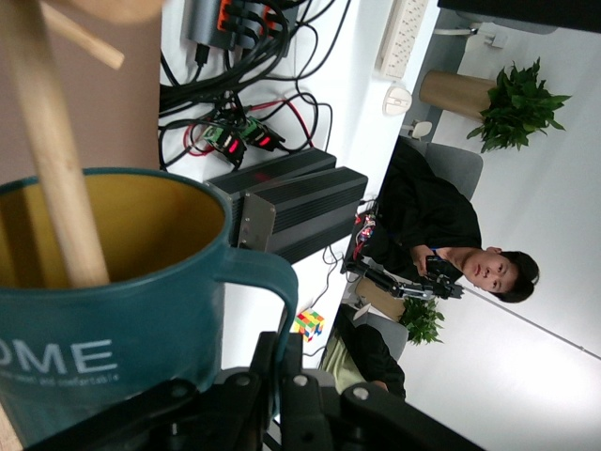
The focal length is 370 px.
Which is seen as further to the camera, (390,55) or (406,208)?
(406,208)

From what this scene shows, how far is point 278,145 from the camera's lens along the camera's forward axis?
0.570m

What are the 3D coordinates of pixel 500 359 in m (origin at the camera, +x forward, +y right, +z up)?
(3.056, 1.664, -1.099)

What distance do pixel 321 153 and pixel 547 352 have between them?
309.3 cm

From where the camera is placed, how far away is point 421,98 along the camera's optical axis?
9.184ft

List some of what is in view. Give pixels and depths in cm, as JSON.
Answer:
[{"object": "cup", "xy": [103, 329], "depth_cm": 8.7}]

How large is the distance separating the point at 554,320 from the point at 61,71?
3.332 metres

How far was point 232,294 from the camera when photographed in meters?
0.684

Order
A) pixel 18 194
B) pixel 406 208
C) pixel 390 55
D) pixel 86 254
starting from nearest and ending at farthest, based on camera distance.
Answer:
pixel 86 254
pixel 18 194
pixel 390 55
pixel 406 208

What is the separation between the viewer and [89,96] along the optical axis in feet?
1.088

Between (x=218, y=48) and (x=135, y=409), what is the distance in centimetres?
41.7

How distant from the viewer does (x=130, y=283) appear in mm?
86

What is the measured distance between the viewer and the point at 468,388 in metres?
3.279

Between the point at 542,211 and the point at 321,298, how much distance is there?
7.615 feet

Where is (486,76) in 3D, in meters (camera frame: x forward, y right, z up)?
(2.619, 1.331, 1.109)

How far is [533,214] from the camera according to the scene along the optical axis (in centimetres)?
265.4

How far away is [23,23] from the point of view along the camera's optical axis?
0.253 ft

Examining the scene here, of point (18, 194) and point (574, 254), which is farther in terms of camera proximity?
point (574, 254)
